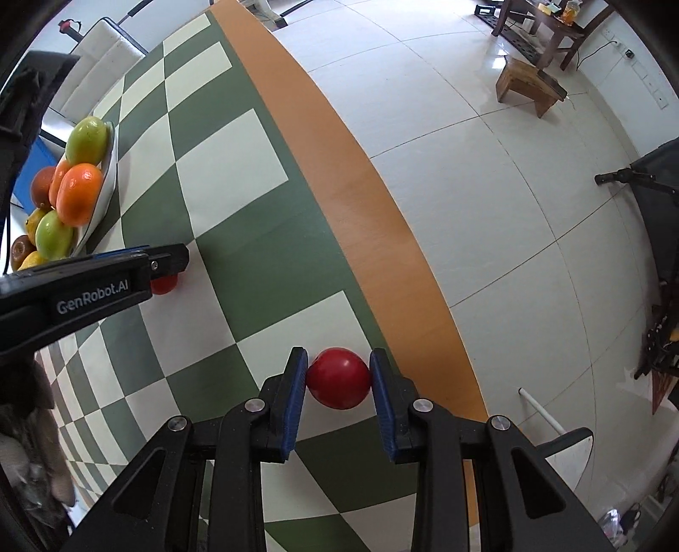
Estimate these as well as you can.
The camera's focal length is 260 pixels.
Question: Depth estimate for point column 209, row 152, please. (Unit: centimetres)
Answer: Approximately 15.4 cm.

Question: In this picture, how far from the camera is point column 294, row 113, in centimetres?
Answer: It's roughly 14.3 cm from the lens.

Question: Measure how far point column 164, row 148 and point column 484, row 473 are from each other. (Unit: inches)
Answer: Just about 11.3 in.

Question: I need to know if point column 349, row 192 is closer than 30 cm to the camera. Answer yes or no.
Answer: Yes

